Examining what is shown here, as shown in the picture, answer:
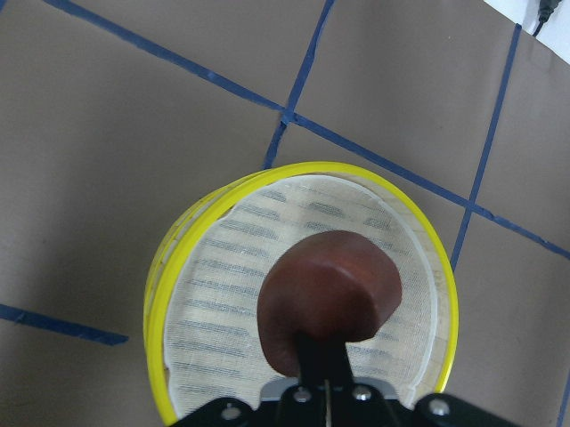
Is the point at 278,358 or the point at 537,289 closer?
the point at 278,358

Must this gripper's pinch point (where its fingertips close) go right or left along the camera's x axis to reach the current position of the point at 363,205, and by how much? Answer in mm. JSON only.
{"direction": "right", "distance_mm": 46}

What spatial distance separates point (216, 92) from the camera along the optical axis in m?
0.37

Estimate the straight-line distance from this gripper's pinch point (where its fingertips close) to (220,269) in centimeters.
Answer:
13.5

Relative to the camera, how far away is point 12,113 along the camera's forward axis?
316mm

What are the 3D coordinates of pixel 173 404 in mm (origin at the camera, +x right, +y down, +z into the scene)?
(-66, 110, 239)

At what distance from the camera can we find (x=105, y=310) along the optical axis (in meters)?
0.34

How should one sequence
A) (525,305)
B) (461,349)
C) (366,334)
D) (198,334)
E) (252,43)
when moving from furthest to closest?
1. (525,305)
2. (461,349)
3. (252,43)
4. (198,334)
5. (366,334)

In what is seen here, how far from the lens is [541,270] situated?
0.52 metres

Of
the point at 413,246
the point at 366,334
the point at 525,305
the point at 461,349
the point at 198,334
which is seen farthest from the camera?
the point at 525,305

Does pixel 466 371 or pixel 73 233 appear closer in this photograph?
pixel 73 233

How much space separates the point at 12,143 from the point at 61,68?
0.07 meters

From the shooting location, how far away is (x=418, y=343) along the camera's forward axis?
12.99 inches

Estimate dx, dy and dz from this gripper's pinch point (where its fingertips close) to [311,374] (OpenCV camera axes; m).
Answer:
(-0.005, -0.008, -0.032)

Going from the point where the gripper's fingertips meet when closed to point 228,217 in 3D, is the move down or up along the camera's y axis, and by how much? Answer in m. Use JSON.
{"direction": "up", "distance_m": 0.056}

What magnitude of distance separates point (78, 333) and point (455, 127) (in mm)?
431

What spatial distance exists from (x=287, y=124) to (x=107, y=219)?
0.18 meters

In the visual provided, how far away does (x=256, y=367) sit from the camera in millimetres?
289

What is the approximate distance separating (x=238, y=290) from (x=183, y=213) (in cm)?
10.1

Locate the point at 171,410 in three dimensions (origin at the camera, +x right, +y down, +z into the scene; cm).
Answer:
(-6.6, 11.1, 23.4)

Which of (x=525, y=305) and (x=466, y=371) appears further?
(x=525, y=305)

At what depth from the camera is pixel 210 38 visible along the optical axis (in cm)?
37.1

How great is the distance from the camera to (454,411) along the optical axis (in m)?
0.10

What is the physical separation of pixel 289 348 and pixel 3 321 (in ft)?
0.90

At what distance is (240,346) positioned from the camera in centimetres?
28.5

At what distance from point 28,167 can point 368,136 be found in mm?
308

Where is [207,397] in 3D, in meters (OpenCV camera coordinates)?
(-0.053, 0.121, 0.273)
